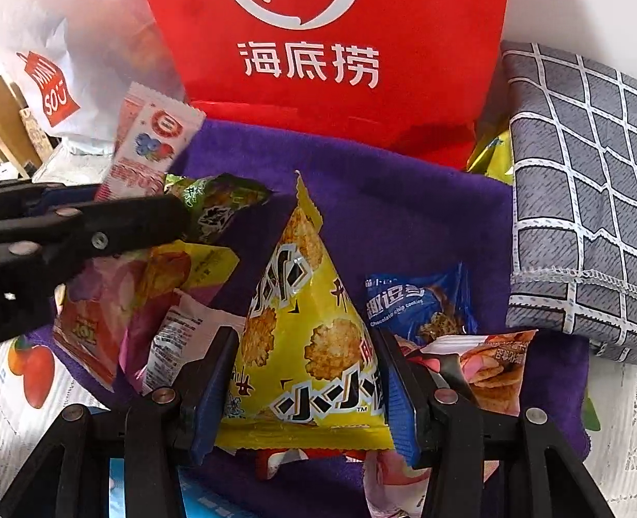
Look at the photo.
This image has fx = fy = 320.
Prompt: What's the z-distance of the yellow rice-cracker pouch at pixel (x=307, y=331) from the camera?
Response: 3 inches.

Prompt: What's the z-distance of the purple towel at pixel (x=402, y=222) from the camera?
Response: 8 inches.

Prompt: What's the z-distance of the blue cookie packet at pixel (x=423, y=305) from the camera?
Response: 6 inches.

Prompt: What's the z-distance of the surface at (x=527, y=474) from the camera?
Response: 2 inches.

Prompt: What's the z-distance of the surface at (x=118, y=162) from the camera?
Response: 4 inches.

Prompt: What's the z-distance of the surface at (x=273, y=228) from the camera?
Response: 8 inches.

